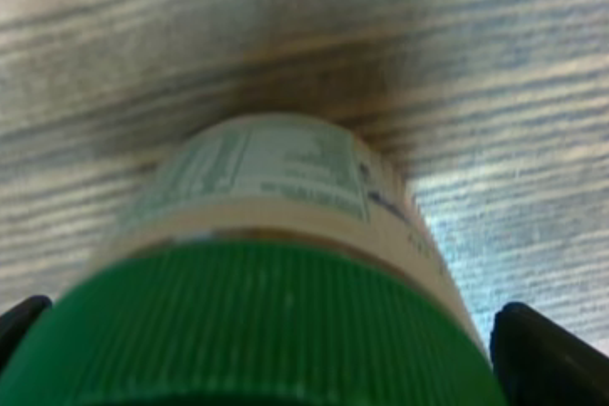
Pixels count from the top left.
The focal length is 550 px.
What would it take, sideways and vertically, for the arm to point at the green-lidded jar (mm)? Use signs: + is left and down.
[-4, -29]
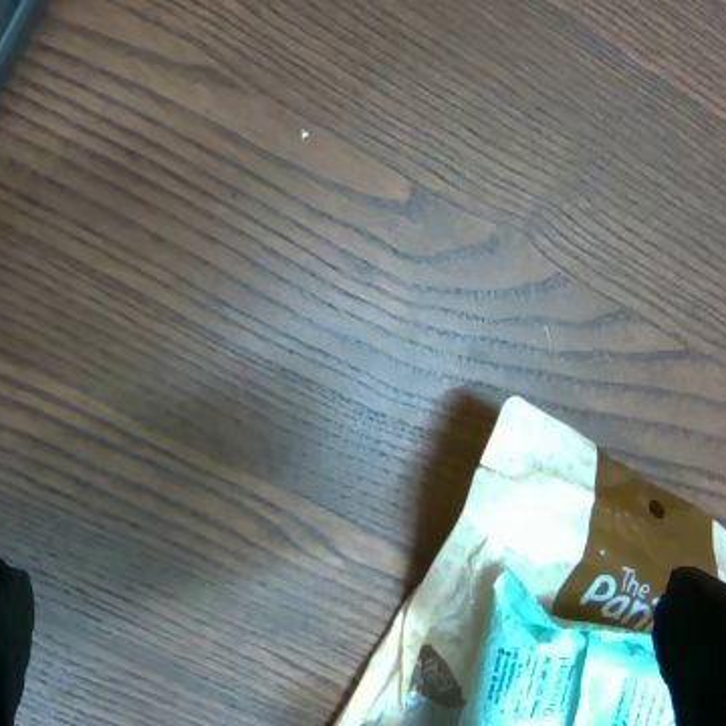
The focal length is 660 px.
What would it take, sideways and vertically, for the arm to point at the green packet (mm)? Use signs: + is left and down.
[-70, 99]
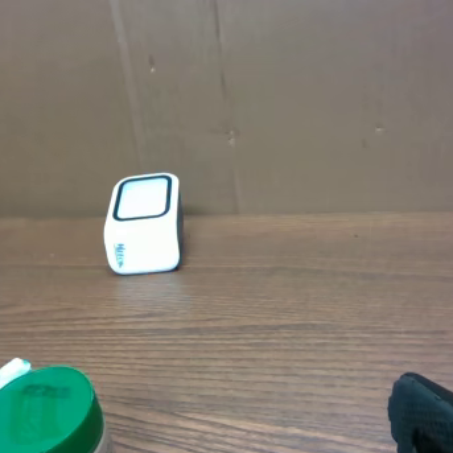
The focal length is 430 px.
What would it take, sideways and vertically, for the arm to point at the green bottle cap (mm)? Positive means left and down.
[79, 115]
